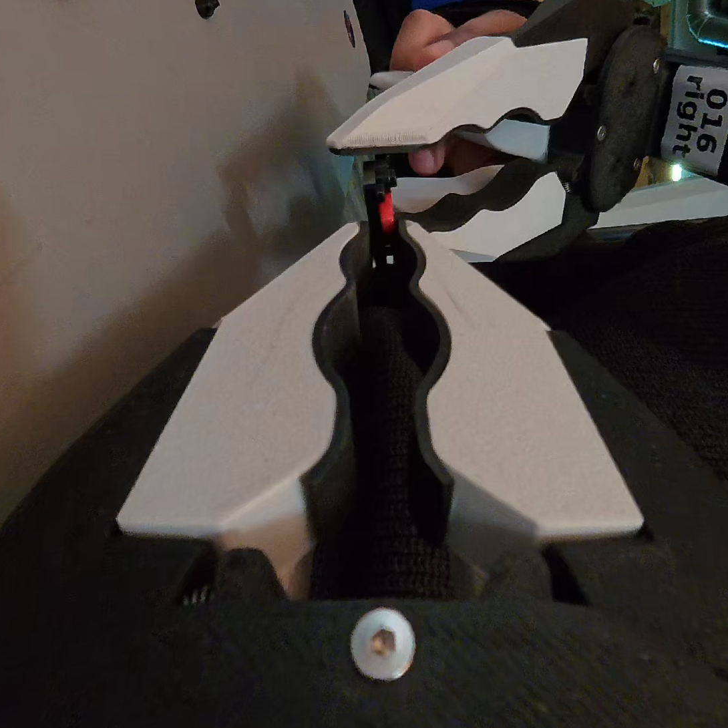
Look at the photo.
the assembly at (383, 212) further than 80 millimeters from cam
Yes.
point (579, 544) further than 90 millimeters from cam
No.
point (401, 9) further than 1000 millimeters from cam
Yes.
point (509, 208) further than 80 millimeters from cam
Yes.
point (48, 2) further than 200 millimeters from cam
No.
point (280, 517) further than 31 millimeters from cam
Yes.
